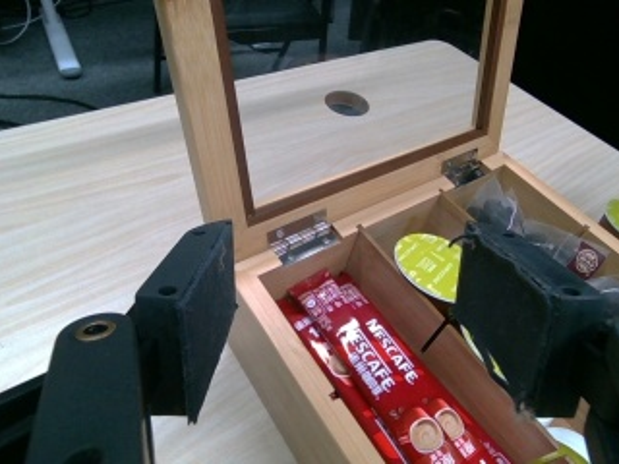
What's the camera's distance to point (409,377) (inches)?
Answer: The camera is 8.1 inches from point (409,377).
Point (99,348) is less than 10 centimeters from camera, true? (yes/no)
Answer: Yes
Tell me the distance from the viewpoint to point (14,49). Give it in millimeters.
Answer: About 1527 millimeters from the camera.
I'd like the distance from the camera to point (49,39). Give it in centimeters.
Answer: 155.7 centimeters or so.
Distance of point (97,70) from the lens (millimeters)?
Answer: Close to 1517 millimeters.
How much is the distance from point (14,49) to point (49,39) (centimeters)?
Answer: About 12.2 centimeters.
